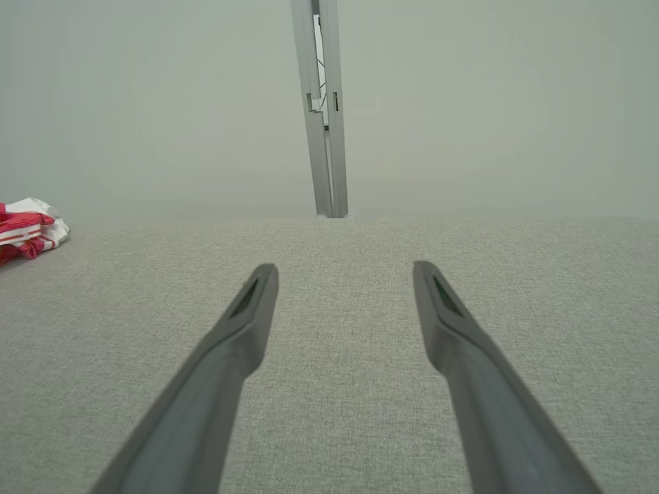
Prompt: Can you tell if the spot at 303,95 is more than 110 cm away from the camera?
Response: No.

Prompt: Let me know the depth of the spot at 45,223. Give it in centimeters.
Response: 44.7 cm.

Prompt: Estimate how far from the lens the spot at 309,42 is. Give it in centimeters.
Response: 62.1 cm.

